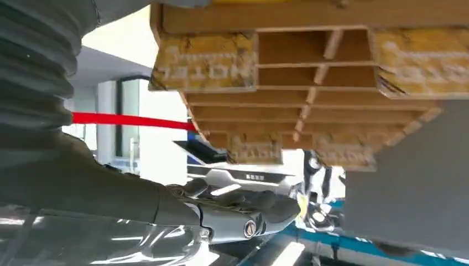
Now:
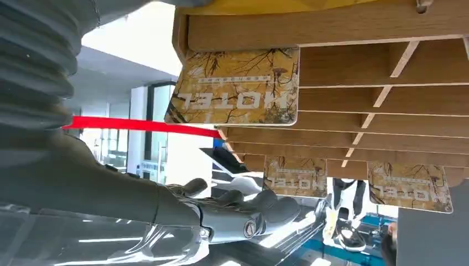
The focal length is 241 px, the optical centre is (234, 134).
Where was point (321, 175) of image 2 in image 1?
[276, 146]
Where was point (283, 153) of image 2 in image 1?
[244, 130]
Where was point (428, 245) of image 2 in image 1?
[366, 203]
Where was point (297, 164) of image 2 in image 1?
[257, 139]
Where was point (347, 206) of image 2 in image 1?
[315, 191]
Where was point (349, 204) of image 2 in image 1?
[317, 188]
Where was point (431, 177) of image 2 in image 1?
[360, 143]
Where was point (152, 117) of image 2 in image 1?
[122, 111]
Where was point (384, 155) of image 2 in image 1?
[325, 127]
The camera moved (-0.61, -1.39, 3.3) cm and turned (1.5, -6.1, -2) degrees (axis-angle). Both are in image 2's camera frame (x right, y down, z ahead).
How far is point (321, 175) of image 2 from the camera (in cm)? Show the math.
Match in image 1: (276, 146)
Lens distortion: small
Without the rotation = (276, 146) rotated by (-1.5, 6.1, 2) degrees = (303, 155)
Disparity in y = 155 - 175 = -20 px
Pixels from centre = 155 - 134 = 21 px
Depth = (focal length · move down - pixels from centre · move ahead) / disparity = (241 · (-1.39) - 21 · 3.3) / (-20) = (-334.99 - 69.3) / (-20) = -404.29 / (-20) = 20.2 cm
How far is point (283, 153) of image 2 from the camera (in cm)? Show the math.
Match in image 1: (244, 130)
Lens distortion: small
Without the rotation = (244, 130) rotated by (-1.5, 6.1, 2) degrees = (270, 137)
Disparity in y = 137 - 153 = -16 px
Pixels from centre = 137 - 134 = 3 px
Depth = (focal length · move down - pixels from centre · move ahead) / disparity = (241 · (-1.39) - 3 · 3.3) / (-16) = (-334.99 - 9.9) / (-16) = -344.89 / (-16) = 21.6 cm
